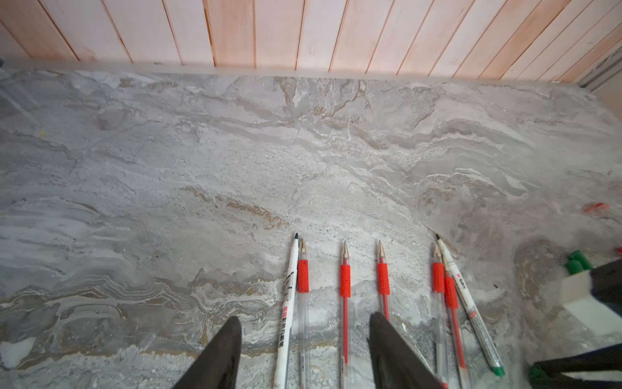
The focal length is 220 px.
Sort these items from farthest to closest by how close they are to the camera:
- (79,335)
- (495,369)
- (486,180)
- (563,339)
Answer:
(486,180), (563,339), (495,369), (79,335)

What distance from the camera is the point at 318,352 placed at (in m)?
0.20

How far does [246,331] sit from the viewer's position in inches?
7.63

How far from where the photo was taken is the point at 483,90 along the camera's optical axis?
1.402ft

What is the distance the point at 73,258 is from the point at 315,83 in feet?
1.16

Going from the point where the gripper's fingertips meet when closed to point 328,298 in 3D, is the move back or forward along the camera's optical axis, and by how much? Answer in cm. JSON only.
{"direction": "forward", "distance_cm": 12.2}

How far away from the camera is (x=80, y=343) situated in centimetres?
17.1

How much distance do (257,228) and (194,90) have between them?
21.2 cm

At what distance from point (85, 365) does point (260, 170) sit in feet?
0.70

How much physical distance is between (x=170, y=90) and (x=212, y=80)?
0.06m

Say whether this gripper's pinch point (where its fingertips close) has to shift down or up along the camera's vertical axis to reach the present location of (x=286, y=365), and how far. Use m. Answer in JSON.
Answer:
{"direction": "down", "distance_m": 0.080}

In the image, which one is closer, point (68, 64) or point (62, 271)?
point (62, 271)

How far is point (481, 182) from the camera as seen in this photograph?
0.32 meters

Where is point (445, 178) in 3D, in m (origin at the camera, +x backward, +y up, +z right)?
(-0.312, 0.027, 0.200)

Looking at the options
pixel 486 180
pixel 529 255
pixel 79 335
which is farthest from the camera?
pixel 486 180

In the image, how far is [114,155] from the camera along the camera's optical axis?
244 mm

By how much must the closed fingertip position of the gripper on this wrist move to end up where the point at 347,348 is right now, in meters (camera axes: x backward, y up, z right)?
(-0.106, -0.079, 0.038)

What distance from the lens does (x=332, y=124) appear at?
0.32 m

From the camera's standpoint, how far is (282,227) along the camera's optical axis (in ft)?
0.79

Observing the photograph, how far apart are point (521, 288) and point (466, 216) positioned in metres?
0.09

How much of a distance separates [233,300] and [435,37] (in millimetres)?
501

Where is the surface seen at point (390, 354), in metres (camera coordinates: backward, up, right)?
(-0.073, -0.048, 0.028)

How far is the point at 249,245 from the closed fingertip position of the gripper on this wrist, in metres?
0.14

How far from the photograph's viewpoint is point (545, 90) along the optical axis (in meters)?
0.47

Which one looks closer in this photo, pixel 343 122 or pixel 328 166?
pixel 328 166

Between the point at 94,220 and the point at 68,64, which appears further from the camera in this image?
the point at 68,64

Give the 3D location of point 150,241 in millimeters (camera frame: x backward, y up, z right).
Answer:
(-212, -38, -150)
